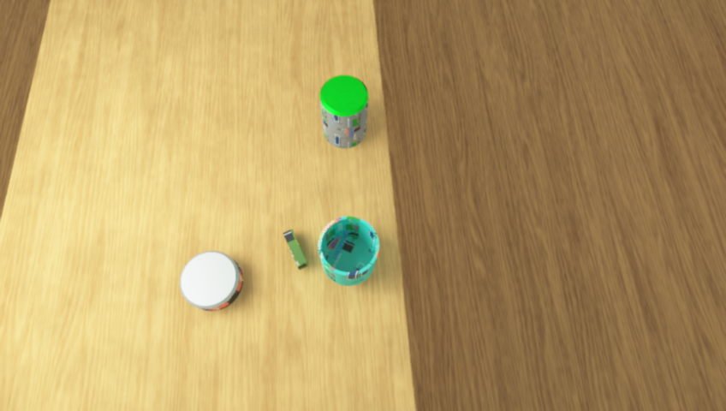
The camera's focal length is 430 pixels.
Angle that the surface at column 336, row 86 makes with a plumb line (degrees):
90 degrees
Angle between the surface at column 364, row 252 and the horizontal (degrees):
0 degrees
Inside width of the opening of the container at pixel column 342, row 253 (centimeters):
7.6 cm
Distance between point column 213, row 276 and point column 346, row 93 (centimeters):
33.3 cm
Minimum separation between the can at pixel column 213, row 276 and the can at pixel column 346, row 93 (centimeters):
24.9 cm
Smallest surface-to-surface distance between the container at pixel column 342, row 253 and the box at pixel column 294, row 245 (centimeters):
2.1 cm
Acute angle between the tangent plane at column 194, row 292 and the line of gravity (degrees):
90 degrees
